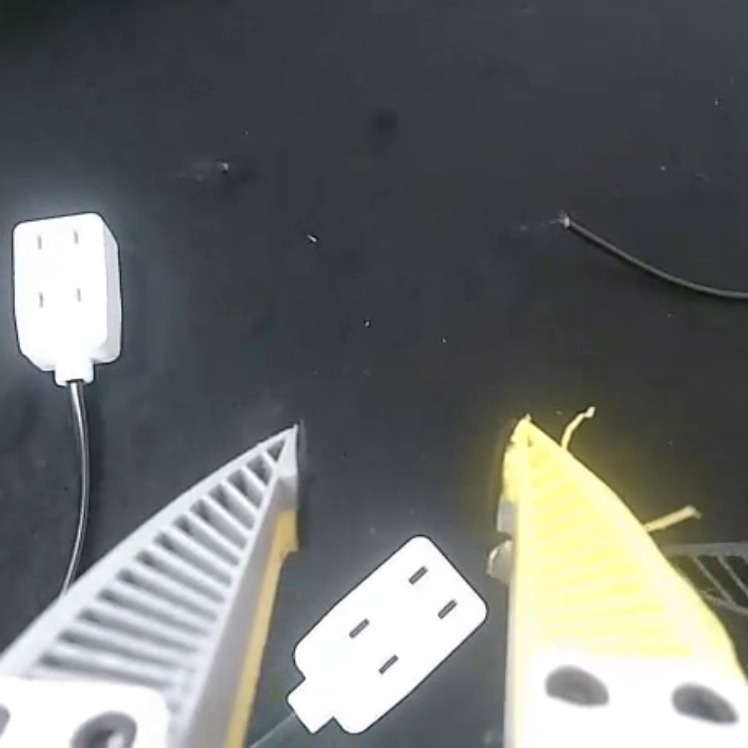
A ruler laid along the white outlet socket would read about 6.1 cm.
The estimated width of the white outlet socket is 3.2 cm.
Seen from the camera, the white outlet socket lies at a depth of 21.9 cm.
